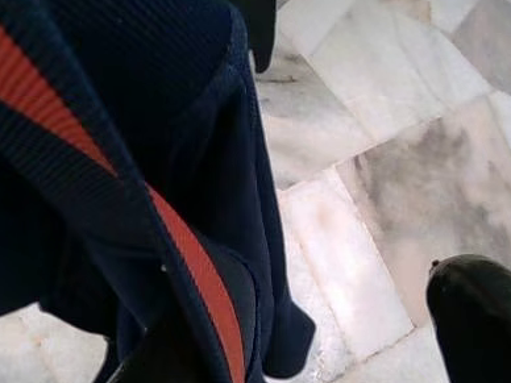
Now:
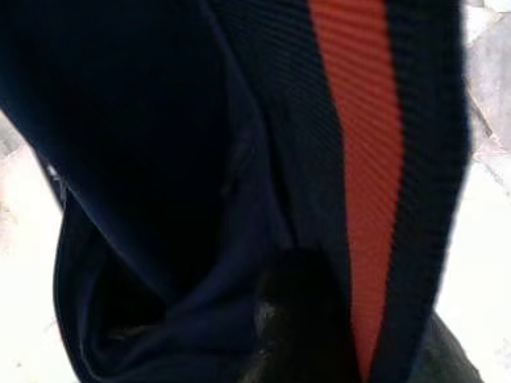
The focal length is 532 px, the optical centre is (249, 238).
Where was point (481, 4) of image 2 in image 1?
out of view
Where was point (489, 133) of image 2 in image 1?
out of view
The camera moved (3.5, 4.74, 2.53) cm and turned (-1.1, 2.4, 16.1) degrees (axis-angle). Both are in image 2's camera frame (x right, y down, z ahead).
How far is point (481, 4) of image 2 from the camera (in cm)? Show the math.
In image 1: out of view, so can't triangulate
Depth ≈ 105.6 cm
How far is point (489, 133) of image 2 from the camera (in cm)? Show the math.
In image 1: out of view, so can't triangulate
Depth ≈ 92.9 cm
